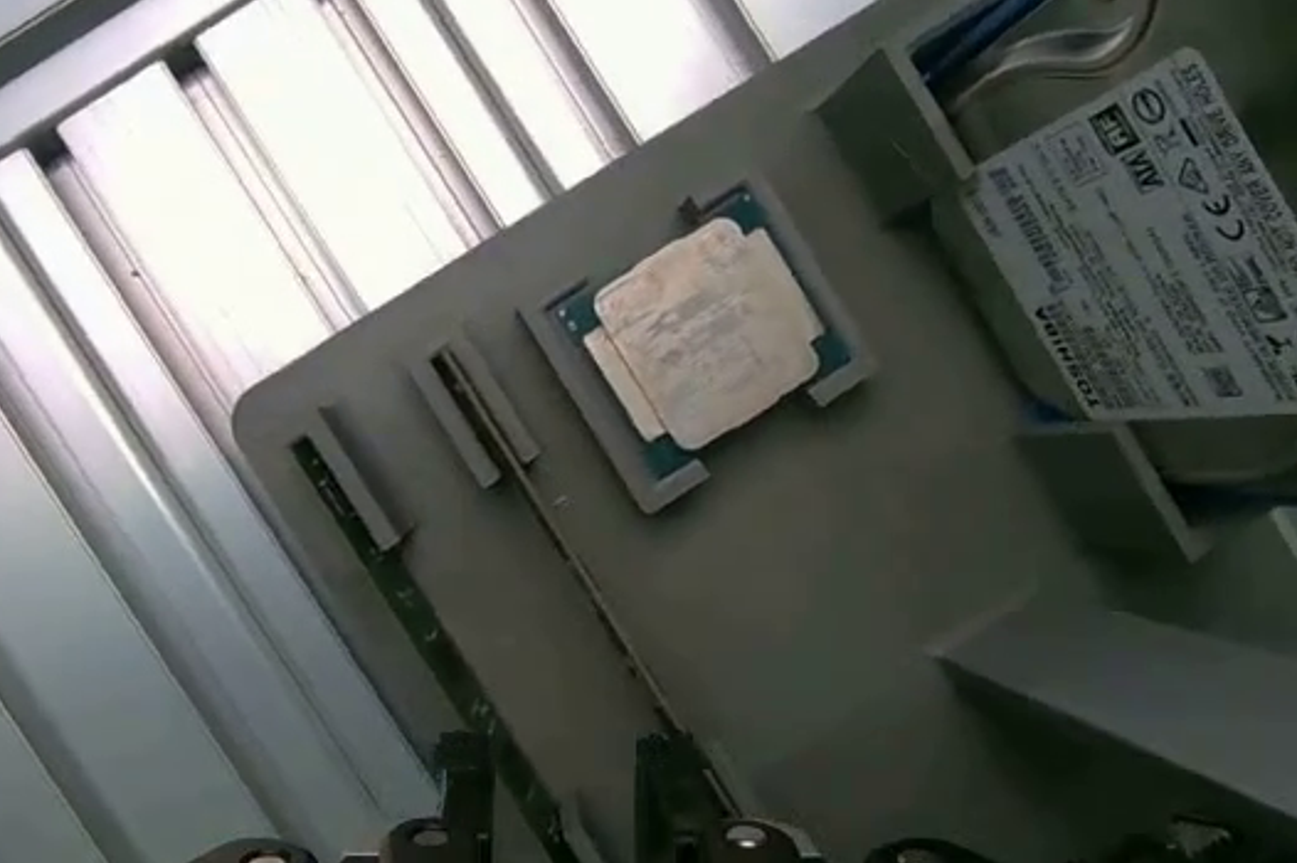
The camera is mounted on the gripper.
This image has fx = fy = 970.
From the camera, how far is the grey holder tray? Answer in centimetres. 24
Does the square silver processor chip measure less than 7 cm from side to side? Yes.
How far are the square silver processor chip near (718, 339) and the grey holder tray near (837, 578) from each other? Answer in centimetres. 7
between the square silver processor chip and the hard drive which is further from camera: square silver processor chip
